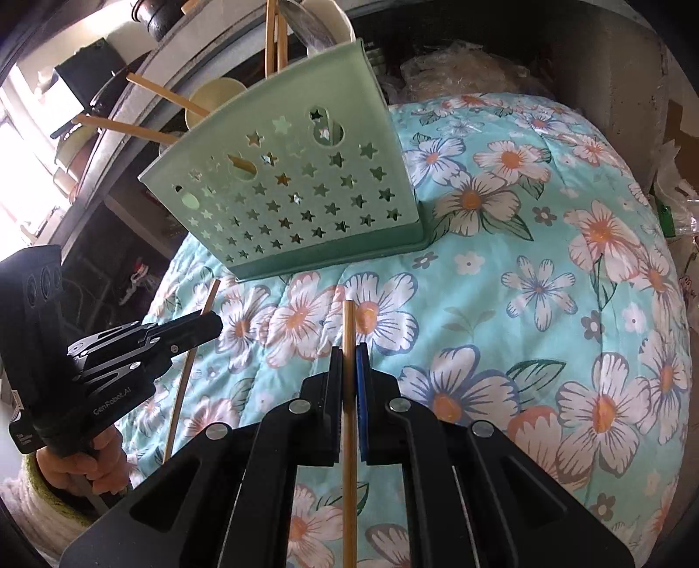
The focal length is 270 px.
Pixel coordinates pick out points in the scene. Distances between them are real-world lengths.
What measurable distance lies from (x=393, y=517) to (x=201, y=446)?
0.109 m

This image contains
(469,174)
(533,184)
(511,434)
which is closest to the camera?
(511,434)

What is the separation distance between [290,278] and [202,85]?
0.183 m

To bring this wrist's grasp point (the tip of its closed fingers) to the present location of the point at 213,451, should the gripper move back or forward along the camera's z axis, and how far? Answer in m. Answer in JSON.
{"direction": "back", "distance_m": 0.073}

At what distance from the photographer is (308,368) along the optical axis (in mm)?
170

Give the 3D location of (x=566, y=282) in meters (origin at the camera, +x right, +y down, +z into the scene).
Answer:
(0.127, -0.003, 0.117)

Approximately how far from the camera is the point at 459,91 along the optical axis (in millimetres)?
299

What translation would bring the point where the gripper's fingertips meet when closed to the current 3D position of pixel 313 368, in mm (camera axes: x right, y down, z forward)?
(-22, 15, 39)

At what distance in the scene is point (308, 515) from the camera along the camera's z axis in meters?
0.118

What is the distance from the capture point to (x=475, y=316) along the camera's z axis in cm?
13.7

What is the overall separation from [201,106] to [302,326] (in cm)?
19.5

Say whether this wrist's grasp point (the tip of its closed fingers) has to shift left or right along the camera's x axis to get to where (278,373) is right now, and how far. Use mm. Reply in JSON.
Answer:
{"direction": "left", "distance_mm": 49}

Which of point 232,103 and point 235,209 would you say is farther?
point 235,209

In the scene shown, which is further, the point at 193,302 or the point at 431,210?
the point at 193,302

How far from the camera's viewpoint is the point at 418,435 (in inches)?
2.56

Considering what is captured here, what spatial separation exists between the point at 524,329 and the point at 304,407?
0.118 m

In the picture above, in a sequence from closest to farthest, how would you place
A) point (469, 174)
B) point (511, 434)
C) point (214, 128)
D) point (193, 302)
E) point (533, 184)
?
1. point (511, 434)
2. point (214, 128)
3. point (533, 184)
4. point (469, 174)
5. point (193, 302)

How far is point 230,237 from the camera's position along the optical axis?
20.5cm

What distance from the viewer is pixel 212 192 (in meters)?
0.165

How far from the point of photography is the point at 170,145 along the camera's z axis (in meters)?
0.132

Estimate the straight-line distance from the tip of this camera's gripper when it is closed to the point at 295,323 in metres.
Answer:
0.075

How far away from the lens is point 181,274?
303 mm

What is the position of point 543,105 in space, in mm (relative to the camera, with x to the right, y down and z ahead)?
(247, -230, 208)

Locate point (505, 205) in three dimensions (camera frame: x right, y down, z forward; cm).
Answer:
(11.4, -6.0, 16.2)

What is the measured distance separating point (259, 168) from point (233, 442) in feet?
0.484

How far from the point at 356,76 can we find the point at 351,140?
0.038m
